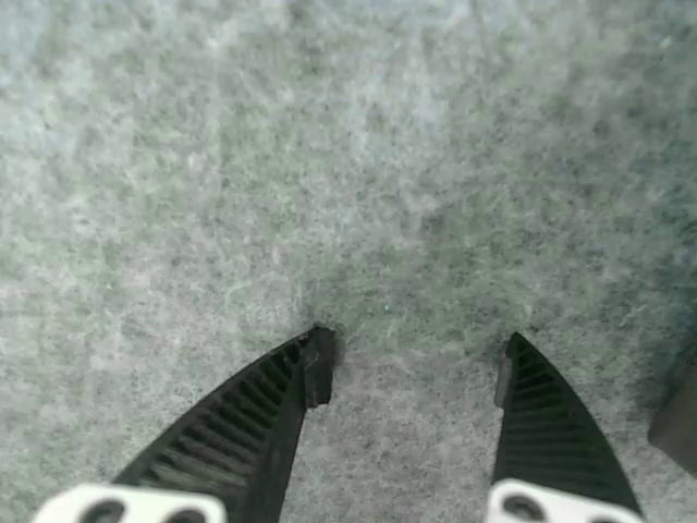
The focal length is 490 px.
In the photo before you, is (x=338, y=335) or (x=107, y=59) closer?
(x=107, y=59)

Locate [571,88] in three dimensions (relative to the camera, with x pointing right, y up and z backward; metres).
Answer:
(0.042, 0.034, -0.098)

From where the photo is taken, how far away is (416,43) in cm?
9.5

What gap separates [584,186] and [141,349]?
109 millimetres

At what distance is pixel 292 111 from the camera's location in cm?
10.0

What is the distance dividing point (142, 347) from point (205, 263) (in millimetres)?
29

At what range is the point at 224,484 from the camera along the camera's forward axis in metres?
0.079

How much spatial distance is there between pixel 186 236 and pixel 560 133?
0.272ft

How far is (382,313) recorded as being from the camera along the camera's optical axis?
4.62 inches

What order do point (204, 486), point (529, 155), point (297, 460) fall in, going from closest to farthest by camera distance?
1. point (204, 486)
2. point (529, 155)
3. point (297, 460)

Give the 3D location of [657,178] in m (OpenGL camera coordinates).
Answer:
(0.063, 0.018, -0.104)

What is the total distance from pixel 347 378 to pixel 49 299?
73mm

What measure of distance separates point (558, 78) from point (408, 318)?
0.198 feet

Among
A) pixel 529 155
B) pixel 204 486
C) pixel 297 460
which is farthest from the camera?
pixel 297 460

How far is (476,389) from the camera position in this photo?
0.125 meters

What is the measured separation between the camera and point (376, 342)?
0.120 meters

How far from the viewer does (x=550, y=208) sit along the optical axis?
107 mm

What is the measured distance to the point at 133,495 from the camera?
7.3 centimetres

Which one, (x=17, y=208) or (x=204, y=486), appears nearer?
(x=204, y=486)

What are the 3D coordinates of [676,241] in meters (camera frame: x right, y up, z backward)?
(0.071, 0.005, -0.110)

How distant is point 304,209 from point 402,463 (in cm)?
7.5

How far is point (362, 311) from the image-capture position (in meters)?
0.117

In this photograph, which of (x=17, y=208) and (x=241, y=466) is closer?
(x=241, y=466)
